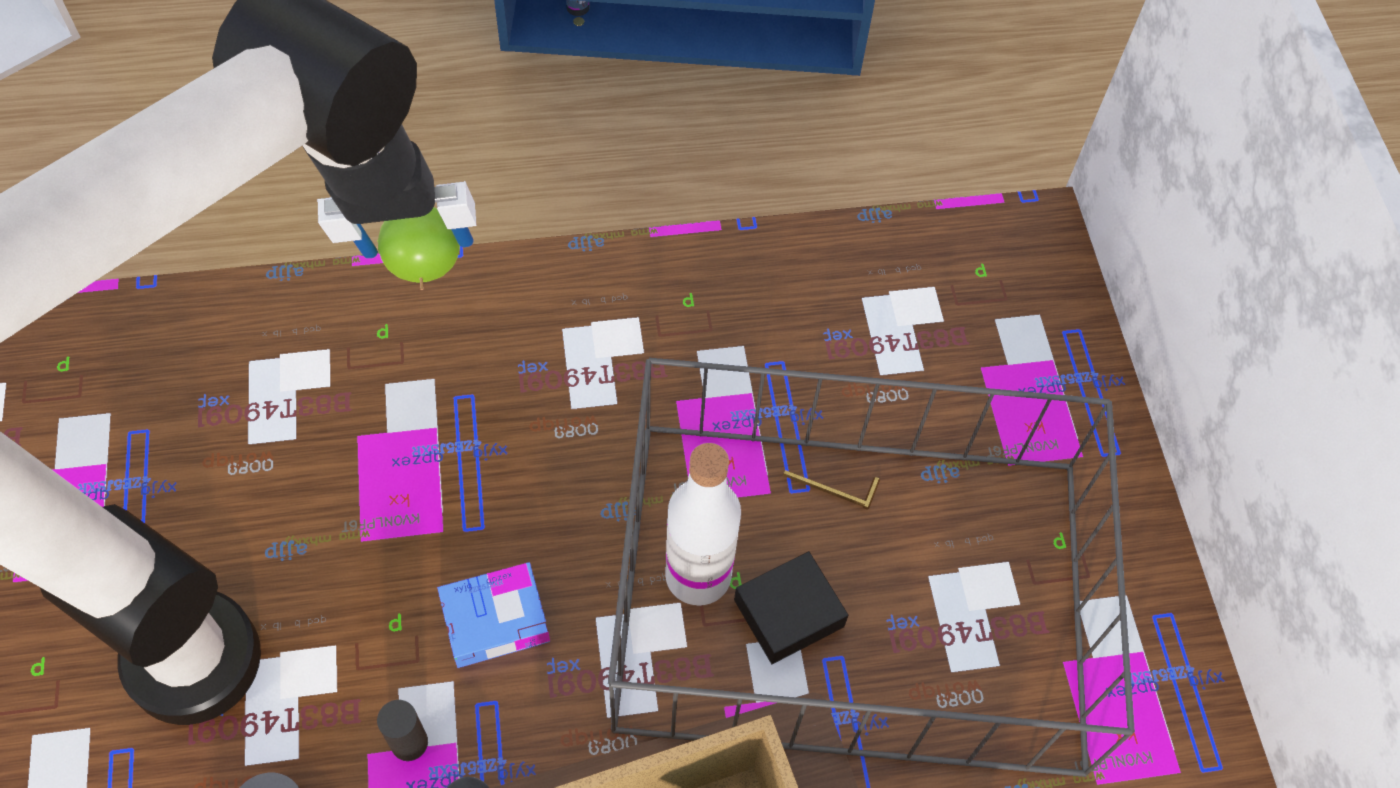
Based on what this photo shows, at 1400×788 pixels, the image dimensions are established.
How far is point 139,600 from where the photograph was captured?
101.4cm

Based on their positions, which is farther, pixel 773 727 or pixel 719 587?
pixel 719 587

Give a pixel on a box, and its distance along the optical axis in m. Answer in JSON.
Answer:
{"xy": [790, 607], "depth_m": 1.231}

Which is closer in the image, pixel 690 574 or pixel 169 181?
pixel 169 181

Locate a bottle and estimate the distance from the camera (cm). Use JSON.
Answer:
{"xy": [702, 529], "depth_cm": 113.1}

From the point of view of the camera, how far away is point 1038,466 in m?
1.340

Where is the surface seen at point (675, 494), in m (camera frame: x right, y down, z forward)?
(-0.020, 0.082, 1.151)

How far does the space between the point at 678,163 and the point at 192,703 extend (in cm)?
151.4

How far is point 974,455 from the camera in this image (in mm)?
1341

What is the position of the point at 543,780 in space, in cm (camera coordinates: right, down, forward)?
(-13.1, 32.4, 118.2)

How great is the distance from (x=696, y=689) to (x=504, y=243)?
0.561 m

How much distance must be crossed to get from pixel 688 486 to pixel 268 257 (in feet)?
4.785

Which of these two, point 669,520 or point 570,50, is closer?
point 669,520

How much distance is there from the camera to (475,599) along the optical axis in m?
1.228

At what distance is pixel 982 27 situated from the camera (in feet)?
8.725

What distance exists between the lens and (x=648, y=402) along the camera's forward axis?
4.251 feet

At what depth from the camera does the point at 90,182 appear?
0.774 meters

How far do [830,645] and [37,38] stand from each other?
2035mm

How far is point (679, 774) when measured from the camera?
1.120 m
